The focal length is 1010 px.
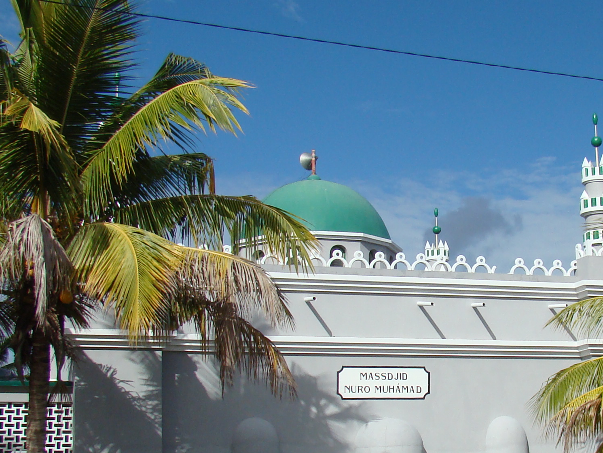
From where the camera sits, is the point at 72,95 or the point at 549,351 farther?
the point at 549,351

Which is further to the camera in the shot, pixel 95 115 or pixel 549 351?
pixel 549 351

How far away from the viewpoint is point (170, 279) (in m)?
13.1

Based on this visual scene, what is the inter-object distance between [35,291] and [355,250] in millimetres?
7778

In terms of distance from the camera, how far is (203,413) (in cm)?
1842

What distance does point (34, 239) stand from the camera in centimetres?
1243

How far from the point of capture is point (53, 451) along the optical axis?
18065mm

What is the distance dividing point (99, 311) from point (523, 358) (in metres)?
8.26

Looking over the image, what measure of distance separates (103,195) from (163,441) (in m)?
5.84

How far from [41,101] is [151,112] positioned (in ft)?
5.24

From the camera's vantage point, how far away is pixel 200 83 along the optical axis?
13276 millimetres

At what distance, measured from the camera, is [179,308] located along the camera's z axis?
47.8ft

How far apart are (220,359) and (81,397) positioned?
4000mm

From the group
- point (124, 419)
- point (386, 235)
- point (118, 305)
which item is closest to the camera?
point (118, 305)

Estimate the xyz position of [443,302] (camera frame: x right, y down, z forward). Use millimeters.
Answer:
(2849, 1506, 20013)

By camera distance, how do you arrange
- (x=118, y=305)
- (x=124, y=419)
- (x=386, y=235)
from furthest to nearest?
(x=386, y=235) > (x=124, y=419) > (x=118, y=305)

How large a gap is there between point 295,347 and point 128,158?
21.6 ft

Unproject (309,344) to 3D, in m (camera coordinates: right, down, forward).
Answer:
(0.16, 2.21, 18.90)

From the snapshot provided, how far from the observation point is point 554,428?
766 inches

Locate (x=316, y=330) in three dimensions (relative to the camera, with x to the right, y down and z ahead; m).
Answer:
(0.28, 1.98, 19.34)

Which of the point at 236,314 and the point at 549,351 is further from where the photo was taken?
the point at 549,351

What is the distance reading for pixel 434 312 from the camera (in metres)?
19.9

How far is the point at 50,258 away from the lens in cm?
1254
